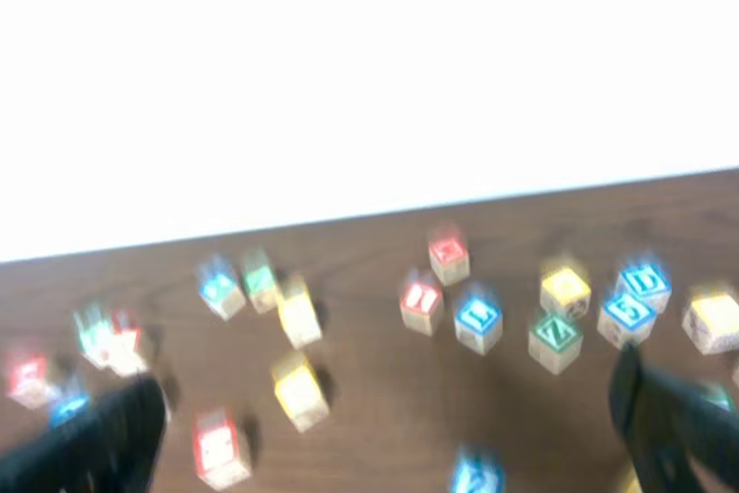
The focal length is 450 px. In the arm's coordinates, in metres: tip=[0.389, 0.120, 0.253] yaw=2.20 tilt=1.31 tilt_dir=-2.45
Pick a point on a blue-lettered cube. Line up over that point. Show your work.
Blue-lettered cube: at (643, 280)
Spot straight below the gripper: below the picture
Error right in the picture ≈ 0.178 m
Error up in the picture ≈ 0.222 m
Picture right, in the arm's axes = (cos(yaw), sin(yaw)) = (cos(2.20), sin(2.20)) = (-0.589, 0.808)
Picture up, in the arm's axes = (-sin(yaw), cos(yaw)) = (-0.808, -0.589)
Move = error right × picture right + error up × picture up = 0.178 × (-0.589, 0.808) + 0.222 × (-0.808, -0.589) = (-0.284, 0.013) m
Target = tip + move = (0.389, 0.120) + (-0.284, 0.013) = (0.105, 0.133) m
Distance to move = √((-0.284)² + 0.013²) = 0.284 m
Lined up before moving (within 0.02 m)? 0.284 ≥ 0.02, so no
